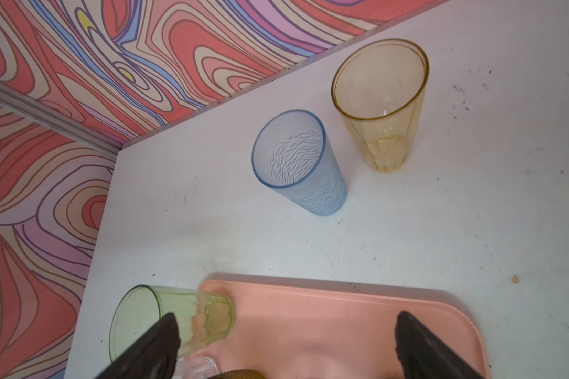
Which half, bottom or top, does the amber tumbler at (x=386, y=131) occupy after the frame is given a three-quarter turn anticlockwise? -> bottom
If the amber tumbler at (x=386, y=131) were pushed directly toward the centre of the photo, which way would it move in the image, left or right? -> left
